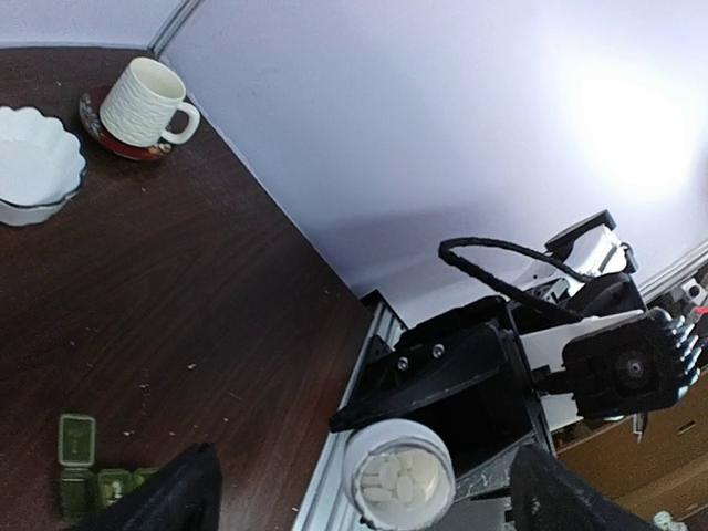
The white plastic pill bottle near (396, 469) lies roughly 13mm from the fingertips.
